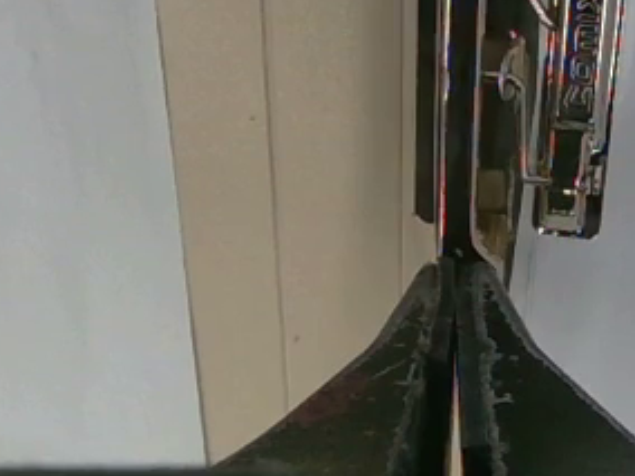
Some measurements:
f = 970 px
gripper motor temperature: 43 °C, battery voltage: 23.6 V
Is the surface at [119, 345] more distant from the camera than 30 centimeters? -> no
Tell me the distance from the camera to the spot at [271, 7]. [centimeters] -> approx. 14.1 centimeters
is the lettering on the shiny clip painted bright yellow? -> no, the lettering is raised in the same shiny metal look as the clip.
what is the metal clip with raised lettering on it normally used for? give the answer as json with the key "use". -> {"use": "holding papers in place"}
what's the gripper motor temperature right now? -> the gripper motor is at 43 °C.
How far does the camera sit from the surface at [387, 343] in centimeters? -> approx. 10.9 centimeters
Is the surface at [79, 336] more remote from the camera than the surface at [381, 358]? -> yes
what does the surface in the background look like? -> a plain pale grey surface
